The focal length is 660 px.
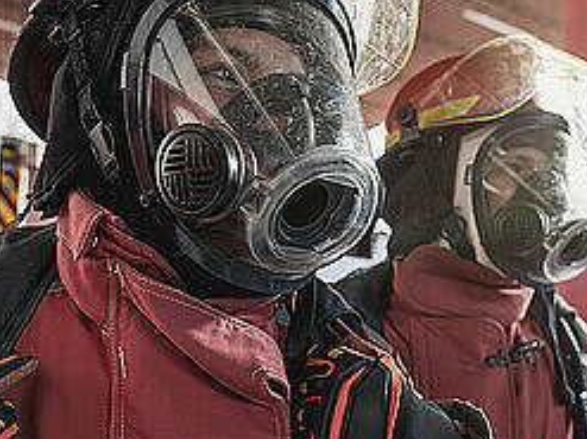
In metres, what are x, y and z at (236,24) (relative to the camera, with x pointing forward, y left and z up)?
(0.87, 0.07, 0.24)

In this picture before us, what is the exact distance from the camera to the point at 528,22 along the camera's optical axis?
8946 mm

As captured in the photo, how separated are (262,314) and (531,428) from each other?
734 mm

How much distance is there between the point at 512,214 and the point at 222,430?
91cm

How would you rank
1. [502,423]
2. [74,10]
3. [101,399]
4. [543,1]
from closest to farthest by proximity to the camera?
[101,399] < [74,10] < [502,423] < [543,1]

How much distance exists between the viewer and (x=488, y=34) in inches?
362

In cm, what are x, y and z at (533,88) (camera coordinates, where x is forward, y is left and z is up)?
(155, -55, 29)

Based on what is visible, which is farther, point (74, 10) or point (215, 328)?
point (74, 10)

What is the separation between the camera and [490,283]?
4.74ft

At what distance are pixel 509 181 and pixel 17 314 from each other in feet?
3.54

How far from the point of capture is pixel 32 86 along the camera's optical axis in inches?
44.5

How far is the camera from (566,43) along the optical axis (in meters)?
4.05

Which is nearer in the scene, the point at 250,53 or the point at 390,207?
the point at 250,53

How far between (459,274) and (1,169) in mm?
6350

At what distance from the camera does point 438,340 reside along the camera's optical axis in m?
1.37

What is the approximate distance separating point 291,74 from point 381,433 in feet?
1.48

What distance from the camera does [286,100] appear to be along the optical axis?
83cm

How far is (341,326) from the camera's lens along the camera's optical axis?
3.13 ft

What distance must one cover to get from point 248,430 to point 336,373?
0.13 meters

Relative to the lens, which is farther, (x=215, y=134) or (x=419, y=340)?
(x=419, y=340)

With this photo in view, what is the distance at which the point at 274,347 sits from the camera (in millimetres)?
839

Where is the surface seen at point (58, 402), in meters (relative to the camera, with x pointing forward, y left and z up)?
(0.75, 0.27, -0.21)

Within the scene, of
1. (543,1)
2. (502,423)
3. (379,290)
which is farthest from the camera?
(543,1)
